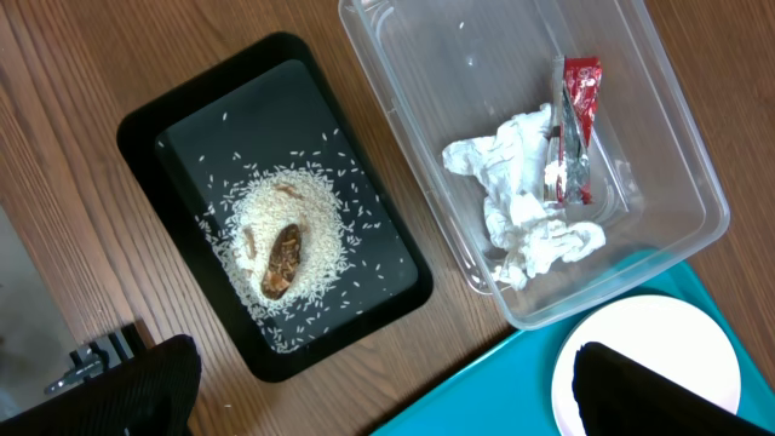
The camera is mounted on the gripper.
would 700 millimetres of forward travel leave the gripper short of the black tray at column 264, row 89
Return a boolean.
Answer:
False
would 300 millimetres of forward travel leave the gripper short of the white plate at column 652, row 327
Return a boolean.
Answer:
False
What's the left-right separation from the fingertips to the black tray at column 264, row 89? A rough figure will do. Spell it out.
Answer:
One hundred seventeen millimetres to the left
